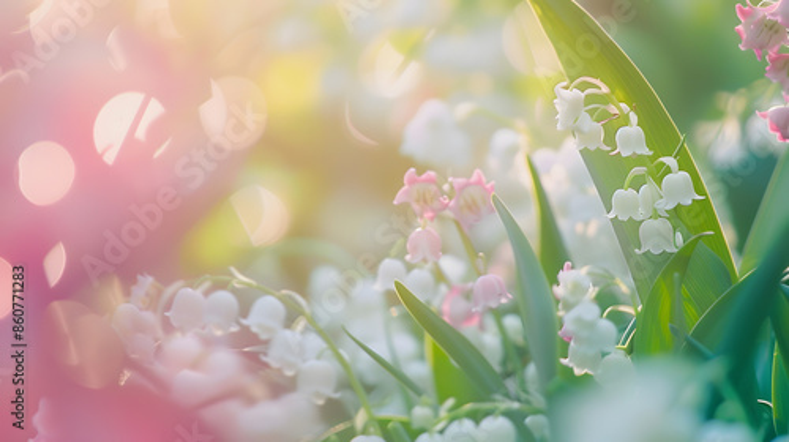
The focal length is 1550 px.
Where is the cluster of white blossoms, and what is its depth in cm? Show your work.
Position in the image: (628, 146)
Endpoints: (573, 82), (682, 243)
Apparent size = √((682 - 573)² + (243 - 82)²) = 194 px
Actual size ≈ 3.1 cm
Depth = focal length × actual size / apparent size = 1550 × 3.1 / 194 = 24.8 cm
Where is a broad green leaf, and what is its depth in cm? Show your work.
Position in the image: (532, 299)
Endpoints: (497, 196), (553, 378)
Apparent size = √((553 - 497)² + (378 - 196)²) = 190 px
Actual size ≈ 3.1 cm
Depth = focal length × actual size / apparent size = 1550 × 3.1 / 190 = 25.3 cm
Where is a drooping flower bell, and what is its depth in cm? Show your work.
Position in the image: (472, 199)
Endpoints: (464, 228), (478, 169)
Apparent size = √((478 - 464)² + (228 - 169)²) = 61 px
Actual size ≈ 1.0 cm
Depth = focal length × actual size / apparent size = 1550 × 1.0 / 61 = 25.4 cm
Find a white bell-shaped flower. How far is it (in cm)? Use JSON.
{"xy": [676, 187], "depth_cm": 24.3}
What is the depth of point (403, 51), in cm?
36.4
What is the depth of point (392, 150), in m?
0.345
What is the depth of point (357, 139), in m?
0.345
